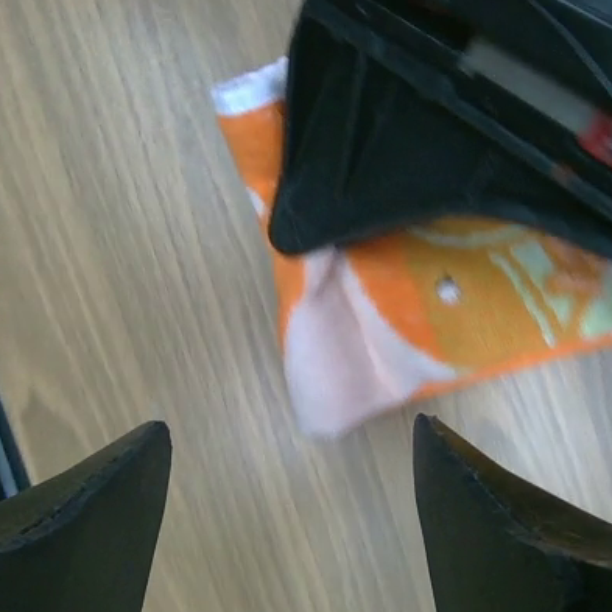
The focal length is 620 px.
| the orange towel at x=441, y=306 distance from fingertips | 7.4 cm |
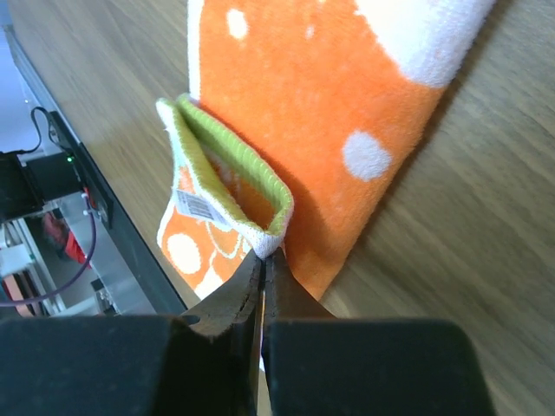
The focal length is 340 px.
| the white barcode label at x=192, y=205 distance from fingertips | 6.3 cm |
